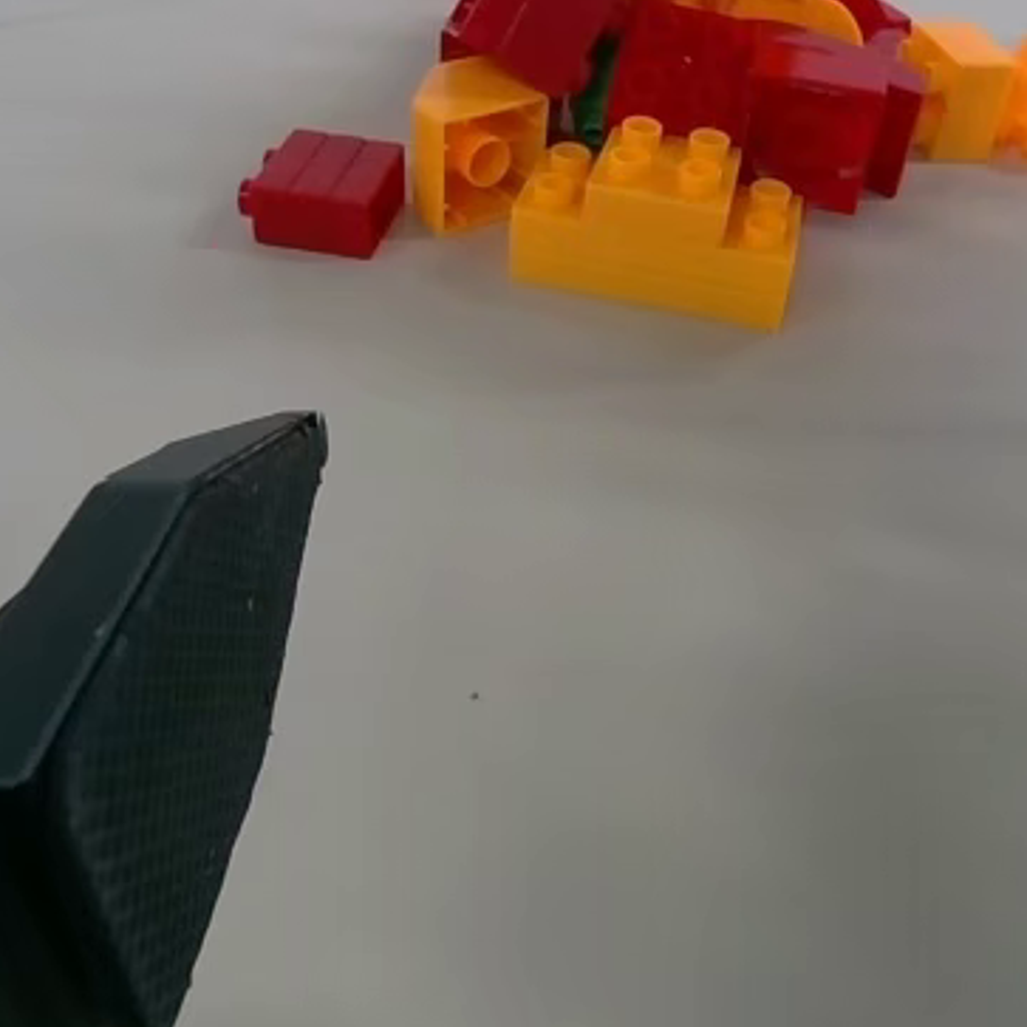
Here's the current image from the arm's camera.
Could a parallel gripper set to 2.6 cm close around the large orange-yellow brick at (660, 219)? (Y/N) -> N.
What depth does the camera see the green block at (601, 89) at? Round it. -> Depth: 0.27 m.
